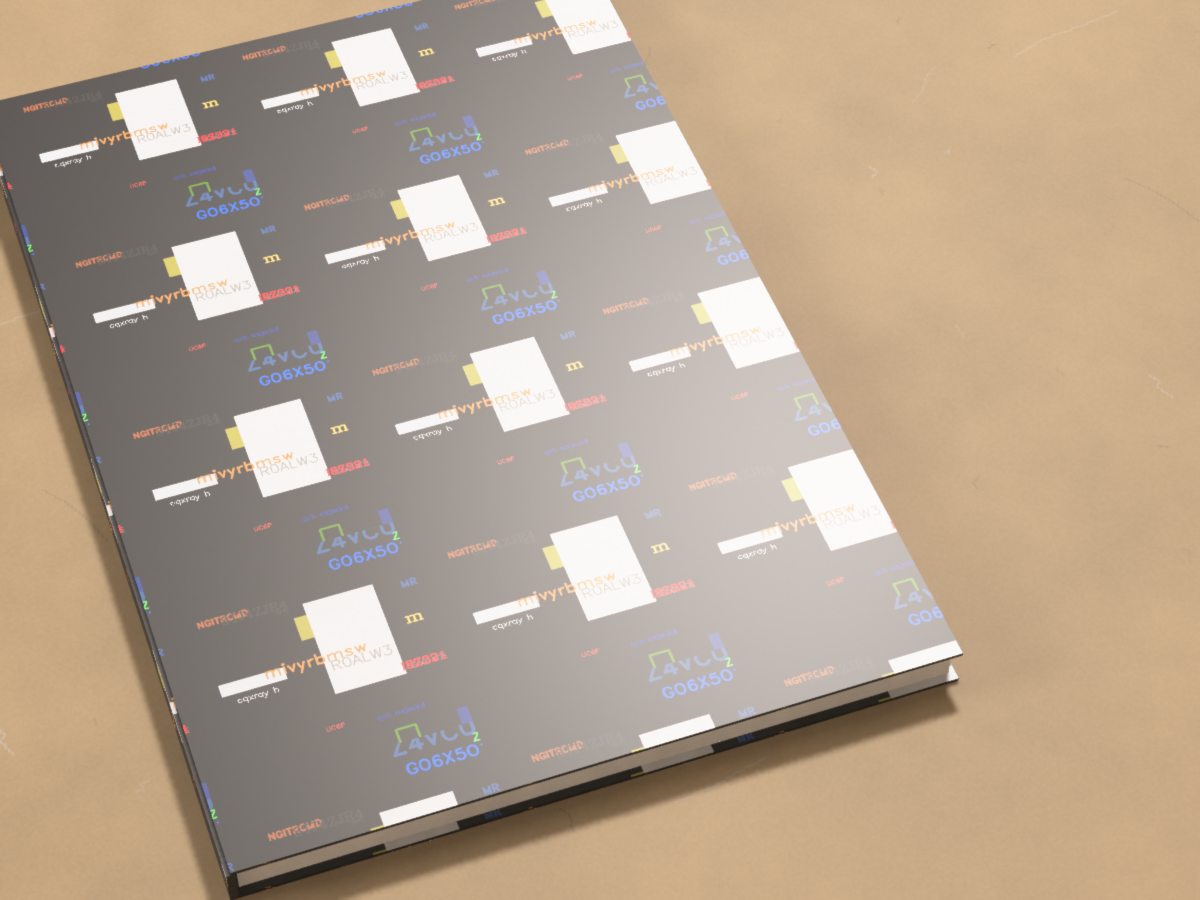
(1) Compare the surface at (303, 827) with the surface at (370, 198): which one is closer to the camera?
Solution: surface at (303, 827)
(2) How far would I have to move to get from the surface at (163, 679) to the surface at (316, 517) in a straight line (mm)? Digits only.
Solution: 52
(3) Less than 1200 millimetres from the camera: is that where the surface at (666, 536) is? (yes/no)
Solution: yes
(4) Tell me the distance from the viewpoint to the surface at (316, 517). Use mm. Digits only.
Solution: 645
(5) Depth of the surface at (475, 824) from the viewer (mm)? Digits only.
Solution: 605
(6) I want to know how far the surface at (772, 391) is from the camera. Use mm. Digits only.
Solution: 669
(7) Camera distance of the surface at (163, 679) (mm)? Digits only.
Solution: 618
